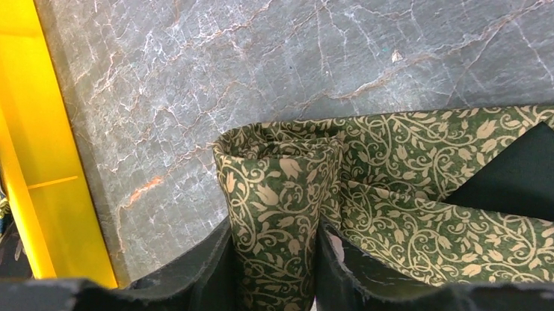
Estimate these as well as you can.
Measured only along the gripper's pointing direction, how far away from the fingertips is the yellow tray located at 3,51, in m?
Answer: 0.156
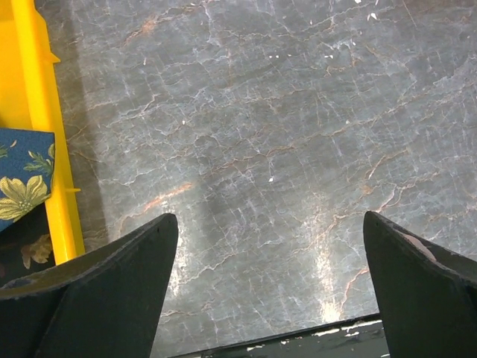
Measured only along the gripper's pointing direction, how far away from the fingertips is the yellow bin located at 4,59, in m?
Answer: 0.199
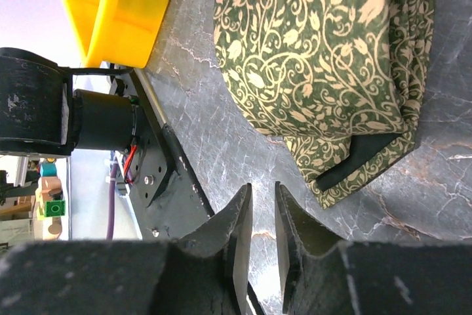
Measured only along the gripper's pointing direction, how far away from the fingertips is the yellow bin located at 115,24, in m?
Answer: 0.196
